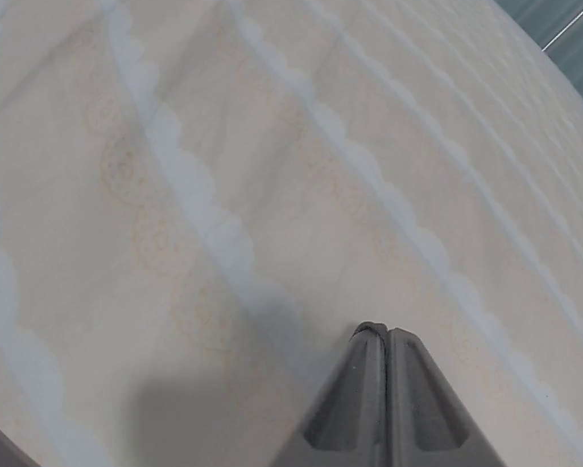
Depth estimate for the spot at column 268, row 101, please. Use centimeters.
14.0 centimeters.
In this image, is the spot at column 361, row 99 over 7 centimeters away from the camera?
yes
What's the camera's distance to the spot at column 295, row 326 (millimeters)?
It's about 106 millimeters away.
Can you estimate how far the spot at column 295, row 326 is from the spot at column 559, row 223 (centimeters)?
Just about 24.1 centimeters.
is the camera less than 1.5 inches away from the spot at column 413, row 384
no
